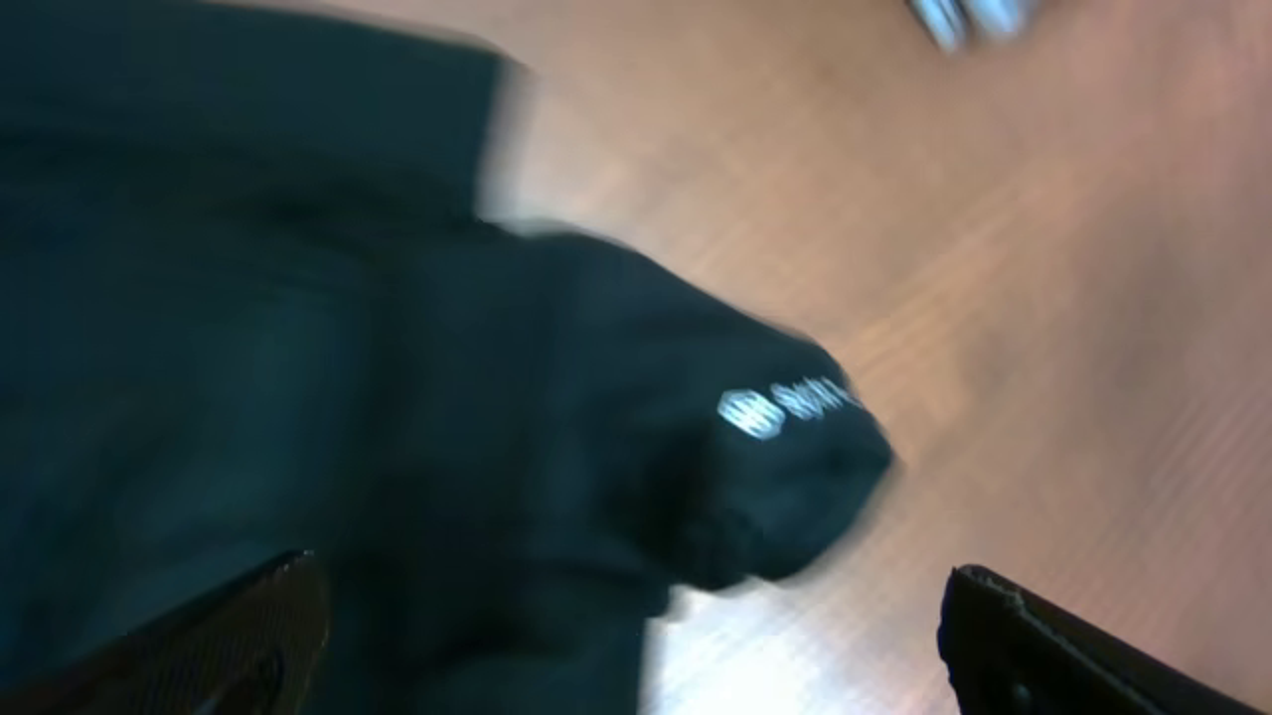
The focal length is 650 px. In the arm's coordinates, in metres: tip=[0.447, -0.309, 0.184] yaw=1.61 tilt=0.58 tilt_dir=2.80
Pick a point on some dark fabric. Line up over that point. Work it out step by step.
Dark fabric: at (350, 378)
Going straight down, the gripper lands at: (533, 471)
Offset right in the picture ≈ -0.072 m
Offset up in the picture ≈ 0.037 m
Picture right, in the arm's axes = (cos(yaw), sin(yaw)) = (cos(1.61), sin(1.61)) = (-0.039, 0.999)
Picture up, in the arm's axes = (-sin(yaw), cos(yaw)) = (-0.999, -0.039)
Move = offset right × picture right + offset up × picture up = -0.072 × (-0.039, 0.999) + 0.037 × (-0.999, -0.039) = (-0.034, -0.073) m
Goal = tip + move = (0.447, -0.309) + (-0.034, -0.073) = (0.413, -0.382) m
Length of the move = √((-0.034)² + (-0.073)²) = 0.081 m
Lined up before the move (within 0.02 m)? 0.081 ≥ 0.02, so no
